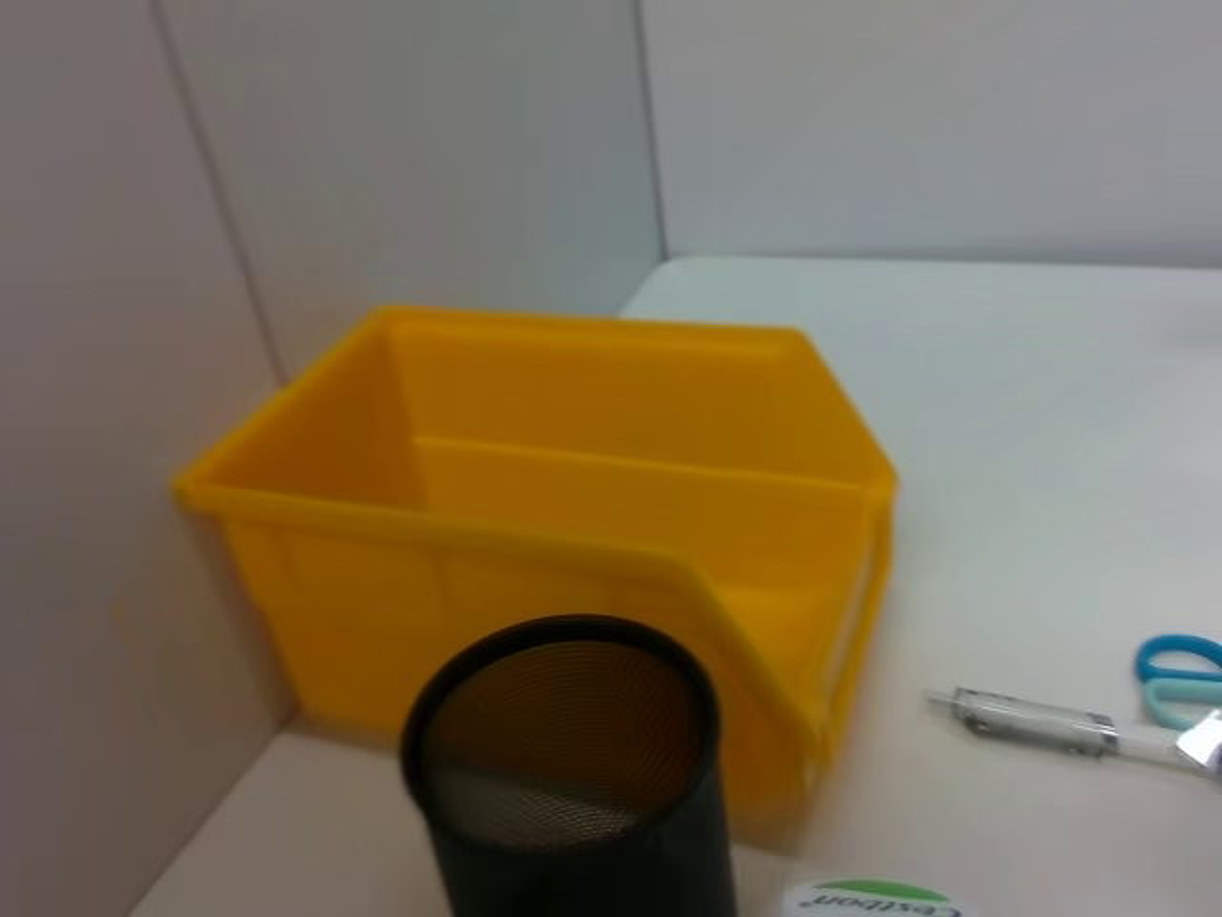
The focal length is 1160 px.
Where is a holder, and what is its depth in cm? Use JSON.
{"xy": [571, 765], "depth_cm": 34.6}
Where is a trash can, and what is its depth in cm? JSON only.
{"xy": [571, 497], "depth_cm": 49.4}
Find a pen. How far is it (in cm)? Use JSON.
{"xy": [1039, 719], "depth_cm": 40.3}
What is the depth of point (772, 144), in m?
0.739
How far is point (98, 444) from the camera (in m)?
0.361
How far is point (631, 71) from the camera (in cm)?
72.5
